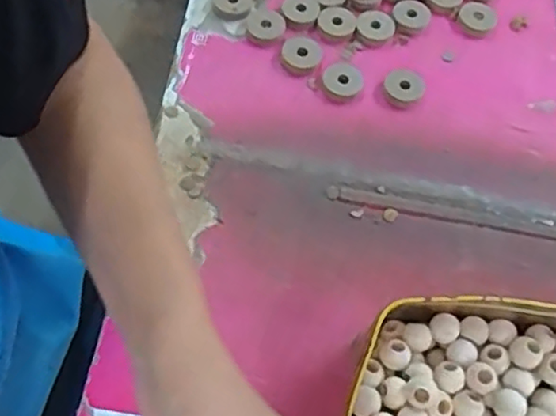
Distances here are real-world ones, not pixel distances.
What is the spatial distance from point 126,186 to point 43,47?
0.282 feet

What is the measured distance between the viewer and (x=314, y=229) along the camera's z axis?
0.488 metres

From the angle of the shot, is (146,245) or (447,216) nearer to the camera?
(146,245)

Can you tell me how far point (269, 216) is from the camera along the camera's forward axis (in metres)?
0.487

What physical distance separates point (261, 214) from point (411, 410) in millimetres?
181

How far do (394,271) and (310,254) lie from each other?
0.207 ft

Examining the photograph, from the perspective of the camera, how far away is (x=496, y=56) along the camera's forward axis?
57.4 centimetres

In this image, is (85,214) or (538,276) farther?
(538,276)

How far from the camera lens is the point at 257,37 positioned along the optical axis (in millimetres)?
566

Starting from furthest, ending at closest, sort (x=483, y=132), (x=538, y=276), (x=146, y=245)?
(x=483, y=132) → (x=538, y=276) → (x=146, y=245)

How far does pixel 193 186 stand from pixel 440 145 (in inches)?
8.18

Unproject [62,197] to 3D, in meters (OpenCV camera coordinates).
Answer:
(-0.130, -0.006, 0.376)

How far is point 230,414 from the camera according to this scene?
28.2cm

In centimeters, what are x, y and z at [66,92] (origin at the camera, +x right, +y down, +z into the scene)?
(-12.3, -6.8, 36.4)

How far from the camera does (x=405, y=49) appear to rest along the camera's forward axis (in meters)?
0.575

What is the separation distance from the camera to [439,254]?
480 millimetres

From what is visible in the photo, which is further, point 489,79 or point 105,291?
point 489,79

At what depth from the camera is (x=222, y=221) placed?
1.568ft

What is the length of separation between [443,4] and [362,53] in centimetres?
10.8

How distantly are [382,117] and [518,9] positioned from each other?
0.193 m

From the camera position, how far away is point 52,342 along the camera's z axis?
429 mm

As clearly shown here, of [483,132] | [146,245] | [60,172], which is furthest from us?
[483,132]

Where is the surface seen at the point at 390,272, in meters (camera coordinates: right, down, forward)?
(0.084, 0.048, 0.474)
